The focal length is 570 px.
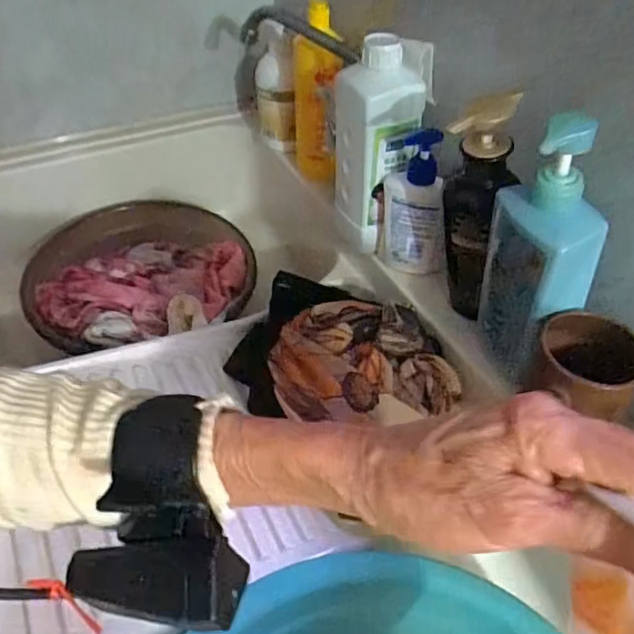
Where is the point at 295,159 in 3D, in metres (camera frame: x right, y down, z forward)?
(-0.032, -0.236, 0.857)

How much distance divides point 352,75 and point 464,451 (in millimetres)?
484

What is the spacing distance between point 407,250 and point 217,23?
1.441 ft

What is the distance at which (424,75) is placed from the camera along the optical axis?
0.591m

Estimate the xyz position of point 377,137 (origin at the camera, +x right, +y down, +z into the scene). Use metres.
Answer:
(0.064, -0.190, 0.602)

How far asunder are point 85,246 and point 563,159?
718mm

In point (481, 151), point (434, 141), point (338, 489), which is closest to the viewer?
point (338, 489)

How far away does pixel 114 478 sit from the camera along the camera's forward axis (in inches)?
9.41

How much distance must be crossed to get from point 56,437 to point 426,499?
0.155m

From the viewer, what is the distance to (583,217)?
1.377 feet

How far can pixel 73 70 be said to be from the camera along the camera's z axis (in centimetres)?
80.8

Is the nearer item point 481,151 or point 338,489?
point 338,489

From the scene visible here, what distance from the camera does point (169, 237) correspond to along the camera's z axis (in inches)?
35.83

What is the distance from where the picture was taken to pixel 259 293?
3.299 feet

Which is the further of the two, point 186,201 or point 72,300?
point 186,201

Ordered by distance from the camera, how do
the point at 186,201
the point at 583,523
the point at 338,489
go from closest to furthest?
1. the point at 583,523
2. the point at 338,489
3. the point at 186,201

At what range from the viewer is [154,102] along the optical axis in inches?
38.47

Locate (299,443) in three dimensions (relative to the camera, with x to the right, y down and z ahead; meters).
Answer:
(-0.007, 0.051, 0.231)

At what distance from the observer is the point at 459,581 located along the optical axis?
19.11 inches

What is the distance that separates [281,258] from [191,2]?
393mm

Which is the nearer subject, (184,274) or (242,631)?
(242,631)

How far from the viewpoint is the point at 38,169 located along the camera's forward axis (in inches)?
33.88

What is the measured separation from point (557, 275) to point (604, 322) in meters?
0.063
